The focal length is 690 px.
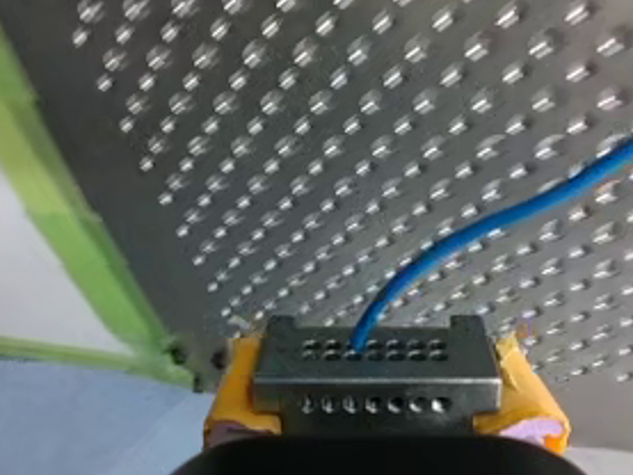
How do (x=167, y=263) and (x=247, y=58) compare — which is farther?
(x=167, y=263)

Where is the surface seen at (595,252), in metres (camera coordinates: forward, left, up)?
(0.264, -0.109, -0.006)

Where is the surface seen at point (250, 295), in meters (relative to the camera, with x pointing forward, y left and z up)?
(0.361, 0.035, -0.031)

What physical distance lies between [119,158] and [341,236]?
0.346 ft

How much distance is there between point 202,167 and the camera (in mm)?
304

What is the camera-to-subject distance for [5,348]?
514mm

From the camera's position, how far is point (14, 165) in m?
0.35

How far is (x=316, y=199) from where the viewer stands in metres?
0.29

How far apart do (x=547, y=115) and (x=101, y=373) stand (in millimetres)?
380

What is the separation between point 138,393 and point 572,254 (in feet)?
1.13

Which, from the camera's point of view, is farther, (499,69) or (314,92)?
(314,92)

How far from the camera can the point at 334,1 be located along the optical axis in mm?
228

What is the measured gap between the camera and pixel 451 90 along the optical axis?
23.6cm

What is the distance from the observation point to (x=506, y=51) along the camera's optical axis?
8.66 inches

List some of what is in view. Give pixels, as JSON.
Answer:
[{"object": "blue cable", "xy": [563, 190]}]

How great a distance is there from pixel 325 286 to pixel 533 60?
6.12 inches

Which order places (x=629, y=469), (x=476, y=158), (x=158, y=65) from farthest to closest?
(x=629, y=469), (x=158, y=65), (x=476, y=158)

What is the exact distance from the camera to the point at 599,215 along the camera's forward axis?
0.25 m
